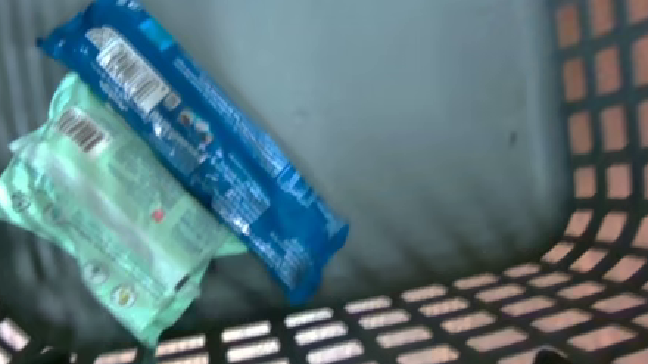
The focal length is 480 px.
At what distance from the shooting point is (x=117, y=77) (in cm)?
24.4

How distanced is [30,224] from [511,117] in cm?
30.6

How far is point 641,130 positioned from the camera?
0.291 m

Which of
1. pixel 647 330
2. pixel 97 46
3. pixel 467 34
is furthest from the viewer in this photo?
pixel 467 34

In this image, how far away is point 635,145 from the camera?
0.965 ft

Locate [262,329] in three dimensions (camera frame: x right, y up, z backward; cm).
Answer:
(-3.5, -8.4, -26.7)

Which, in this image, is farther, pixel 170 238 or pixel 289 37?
pixel 289 37

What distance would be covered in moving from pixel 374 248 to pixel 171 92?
0.155 m

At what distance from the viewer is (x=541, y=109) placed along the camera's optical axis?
1.130ft

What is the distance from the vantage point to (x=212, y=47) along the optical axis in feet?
0.954

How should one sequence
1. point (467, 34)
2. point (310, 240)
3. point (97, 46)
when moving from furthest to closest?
point (467, 34) > point (310, 240) > point (97, 46)

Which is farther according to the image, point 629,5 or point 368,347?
point 629,5

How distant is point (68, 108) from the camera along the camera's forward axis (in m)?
0.245

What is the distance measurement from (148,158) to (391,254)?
0.161 meters

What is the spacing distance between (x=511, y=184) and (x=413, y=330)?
5.55 inches

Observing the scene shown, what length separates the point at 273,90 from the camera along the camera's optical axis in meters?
0.300

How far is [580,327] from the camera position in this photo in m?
0.236

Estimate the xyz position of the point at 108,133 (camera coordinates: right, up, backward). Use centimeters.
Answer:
(-11.4, 2.6, -24.6)

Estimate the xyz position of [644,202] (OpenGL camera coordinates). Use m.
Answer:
(0.186, -0.012, -0.289)

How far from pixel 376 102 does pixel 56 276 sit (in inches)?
8.63

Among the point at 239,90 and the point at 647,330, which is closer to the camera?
the point at 647,330

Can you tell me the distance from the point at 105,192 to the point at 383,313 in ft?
0.550

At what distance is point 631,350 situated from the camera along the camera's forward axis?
21.0 centimetres
